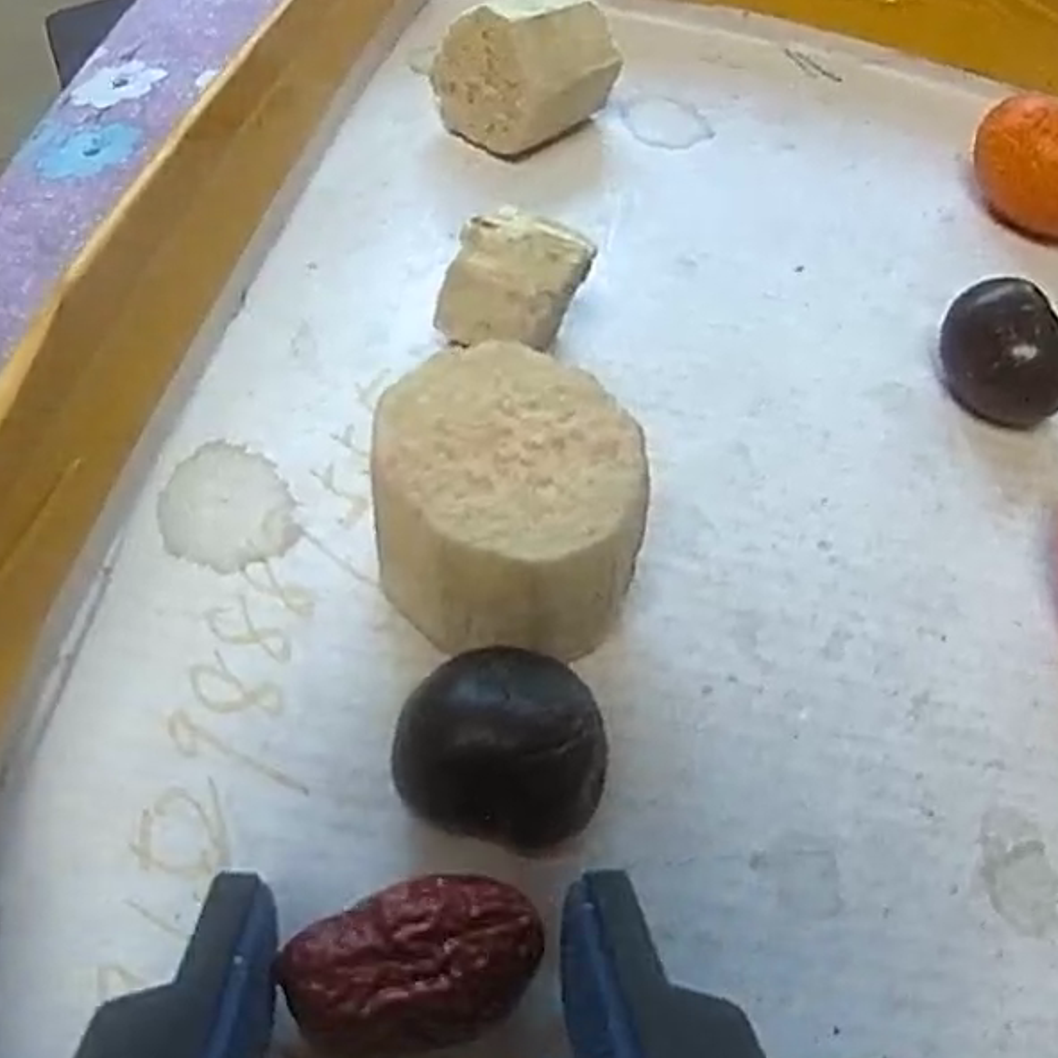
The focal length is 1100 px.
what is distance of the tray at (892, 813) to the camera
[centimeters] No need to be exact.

Somewhere near 14 cm.

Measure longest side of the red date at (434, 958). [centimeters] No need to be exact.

I'd say 3 cm.

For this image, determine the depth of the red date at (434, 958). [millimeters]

About 114 mm from the camera.

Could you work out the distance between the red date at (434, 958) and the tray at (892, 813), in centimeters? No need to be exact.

roughly 7 cm

